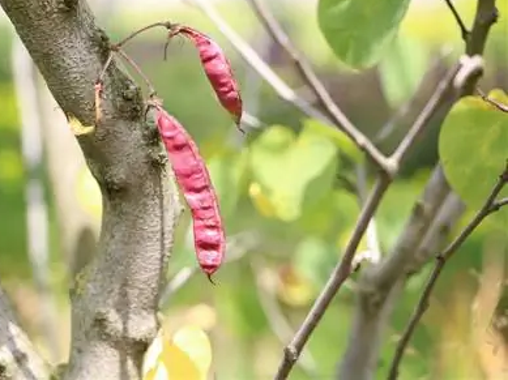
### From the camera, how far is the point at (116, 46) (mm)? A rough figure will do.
703 mm

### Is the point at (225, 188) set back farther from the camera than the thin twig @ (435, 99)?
yes

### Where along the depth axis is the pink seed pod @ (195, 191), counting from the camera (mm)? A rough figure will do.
706 mm

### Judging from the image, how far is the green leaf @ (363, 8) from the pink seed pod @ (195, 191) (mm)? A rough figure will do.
168 mm

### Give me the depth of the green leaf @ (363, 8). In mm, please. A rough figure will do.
810 mm

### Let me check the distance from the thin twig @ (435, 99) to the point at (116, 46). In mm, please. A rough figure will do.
177 mm

